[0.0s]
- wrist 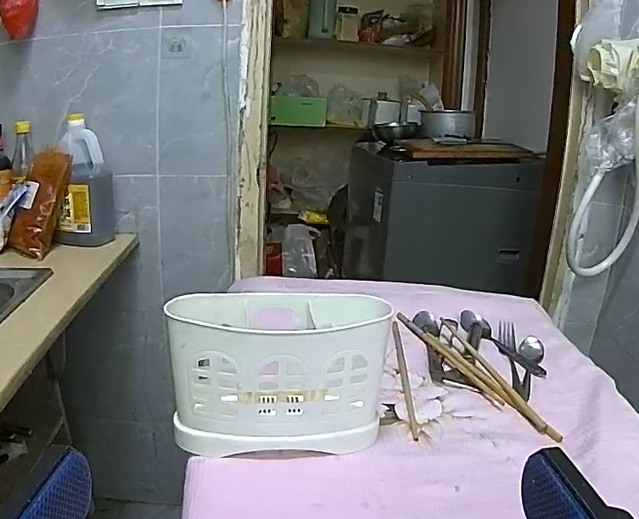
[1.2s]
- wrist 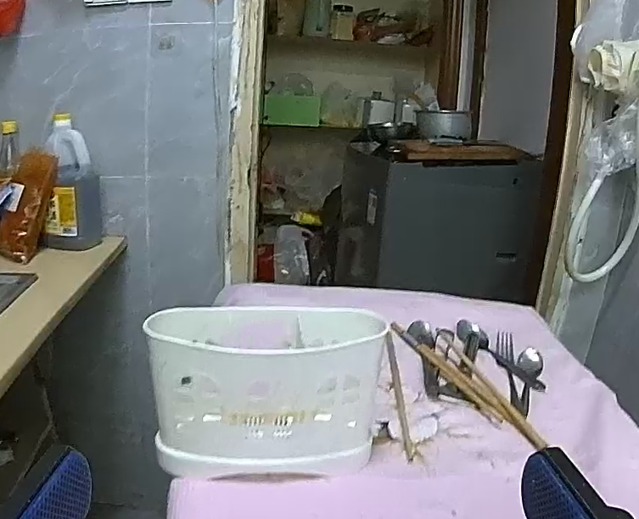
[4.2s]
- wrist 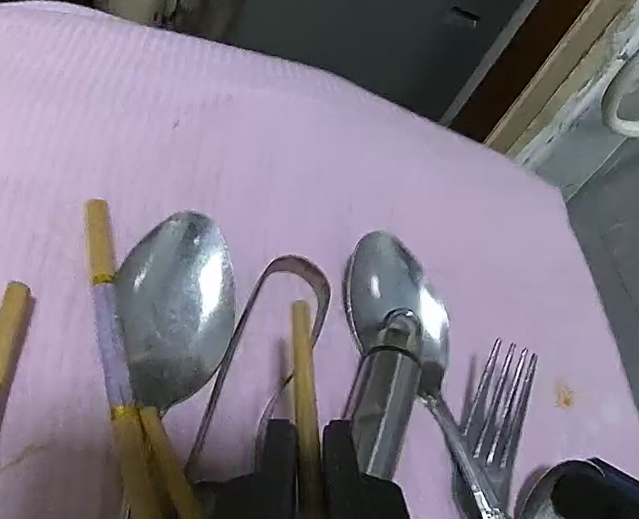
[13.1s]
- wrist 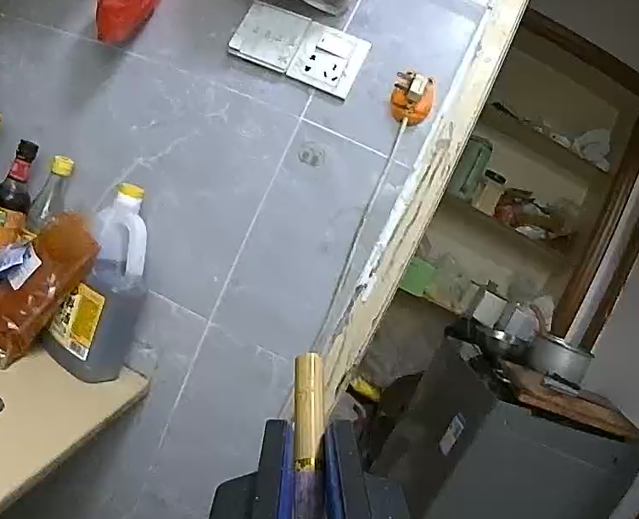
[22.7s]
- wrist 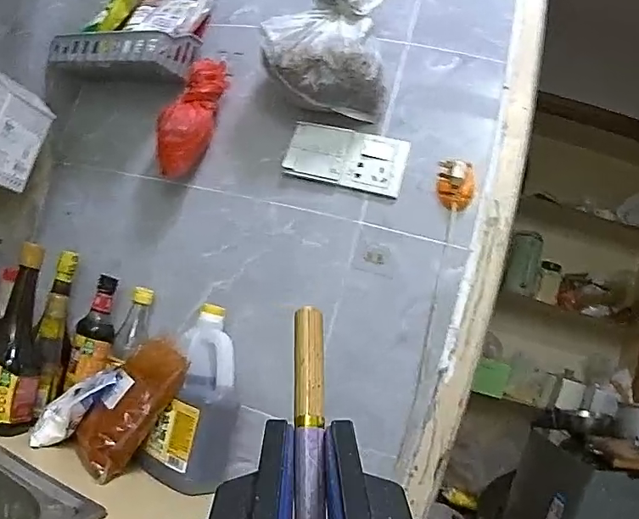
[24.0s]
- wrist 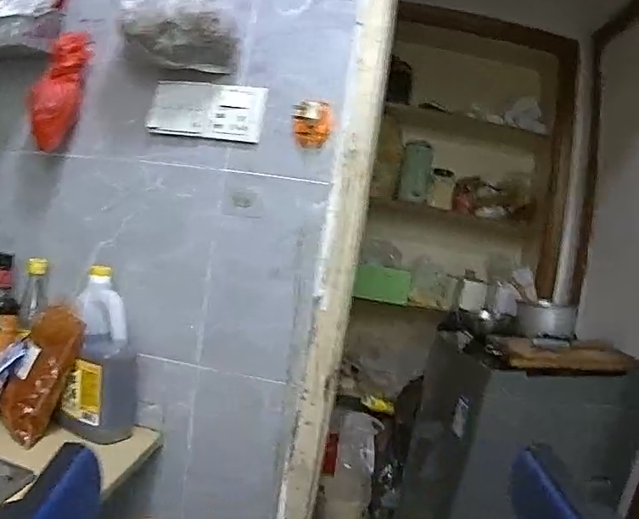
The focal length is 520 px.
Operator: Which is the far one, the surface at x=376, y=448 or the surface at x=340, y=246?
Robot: Ranking the surface at x=376, y=448 and the surface at x=340, y=246 by depth, the farther comes out as the surface at x=376, y=448.
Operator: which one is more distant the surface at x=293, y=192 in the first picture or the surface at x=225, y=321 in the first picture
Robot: When the surface at x=293, y=192 in the first picture and the surface at x=225, y=321 in the first picture are compared by camera distance, the farther is the surface at x=293, y=192 in the first picture.
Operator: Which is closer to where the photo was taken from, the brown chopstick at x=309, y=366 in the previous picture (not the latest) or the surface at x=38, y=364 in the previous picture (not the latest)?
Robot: Weighing the brown chopstick at x=309, y=366 in the previous picture (not the latest) against the surface at x=38, y=364 in the previous picture (not the latest) for camera distance, the nearer is the brown chopstick at x=309, y=366 in the previous picture (not the latest).
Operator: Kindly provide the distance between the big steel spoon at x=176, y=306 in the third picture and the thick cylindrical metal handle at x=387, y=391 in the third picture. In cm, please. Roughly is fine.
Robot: The distance separating the big steel spoon at x=176, y=306 in the third picture and the thick cylindrical metal handle at x=387, y=391 in the third picture is roughly 7 cm.
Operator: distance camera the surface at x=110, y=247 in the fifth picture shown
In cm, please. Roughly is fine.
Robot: Relative to the camera, the surface at x=110, y=247 in the fifth picture shown sits at a depth of 82 cm.
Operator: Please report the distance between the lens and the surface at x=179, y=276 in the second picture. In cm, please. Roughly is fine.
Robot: The camera is separated from the surface at x=179, y=276 in the second picture by 104 cm.
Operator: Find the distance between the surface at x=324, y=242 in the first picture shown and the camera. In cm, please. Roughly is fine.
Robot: The range from the camera to the surface at x=324, y=242 in the first picture shown is 208 cm.
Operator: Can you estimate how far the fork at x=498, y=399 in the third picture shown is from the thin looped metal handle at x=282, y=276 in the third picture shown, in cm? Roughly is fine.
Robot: Taking depth into account, the thin looped metal handle at x=282, y=276 in the third picture shown and the fork at x=498, y=399 in the third picture shown are 9 cm apart.
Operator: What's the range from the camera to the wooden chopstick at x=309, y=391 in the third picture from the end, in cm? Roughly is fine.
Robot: As far as I can tell, the wooden chopstick at x=309, y=391 in the third picture from the end is 13 cm from the camera.
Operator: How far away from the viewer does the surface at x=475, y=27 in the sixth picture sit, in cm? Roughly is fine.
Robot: The photo places the surface at x=475, y=27 in the sixth picture at a depth of 195 cm.
